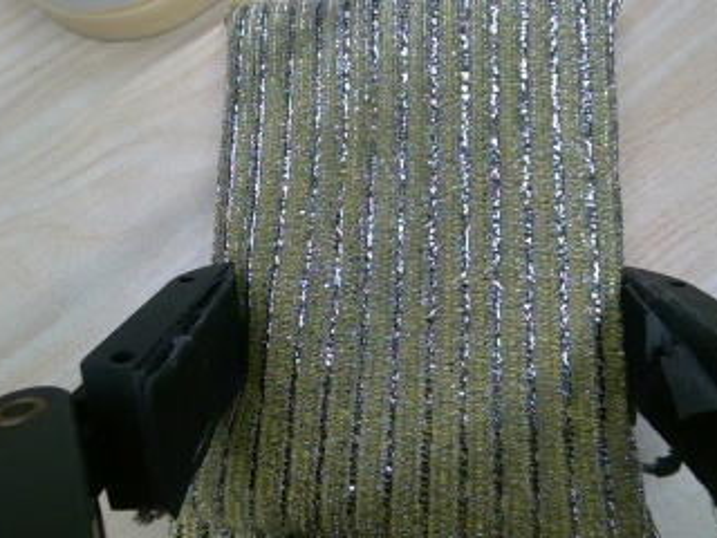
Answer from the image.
depth from camera for the surface at column 518, row 28
Answer: roughly 10.1 centimetres
Is the surface at column 543, row 214 nearer the camera than the surface at column 3, row 335, or is it the reverse?
Answer: the surface at column 543, row 214
The surface at column 576, row 106 is it farther from camera than the surface at column 688, row 23? Answer yes or no.
Answer: no
If I'm looking through this camera, how far away is the surface at column 491, row 72?
Answer: roughly 9.8 centimetres
What's the distance from my viewpoint to the surface at column 538, row 308?
Answer: roughly 8.7 centimetres
